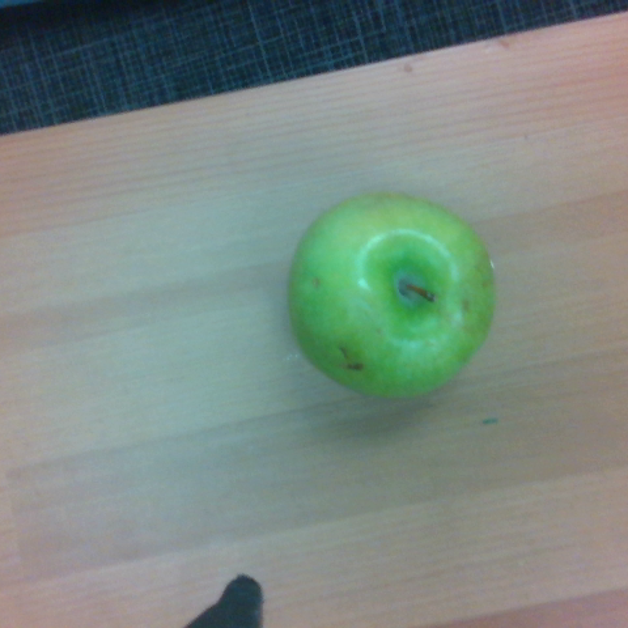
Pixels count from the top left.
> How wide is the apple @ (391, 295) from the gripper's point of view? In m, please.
~0.070m
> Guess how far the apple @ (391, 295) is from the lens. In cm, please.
~25.9cm
